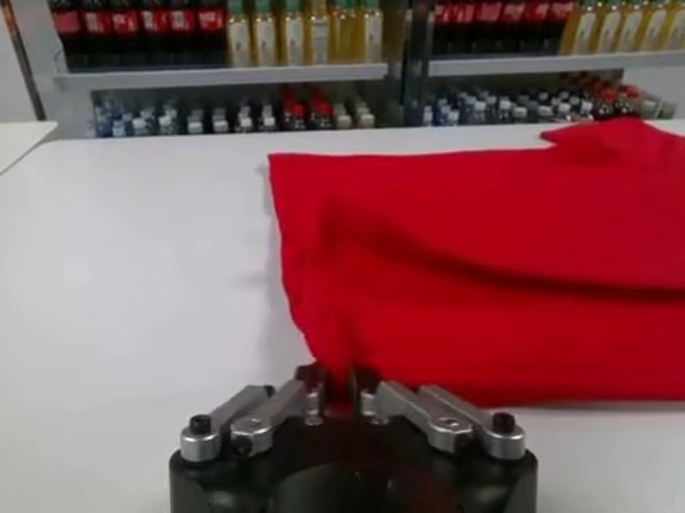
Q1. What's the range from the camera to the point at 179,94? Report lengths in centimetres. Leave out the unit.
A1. 144

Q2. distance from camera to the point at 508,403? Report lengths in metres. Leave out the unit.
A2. 0.23

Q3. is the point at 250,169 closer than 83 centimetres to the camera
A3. Yep

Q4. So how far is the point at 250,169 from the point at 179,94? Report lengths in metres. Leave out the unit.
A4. 1.15

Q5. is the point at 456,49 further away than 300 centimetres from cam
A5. Nope

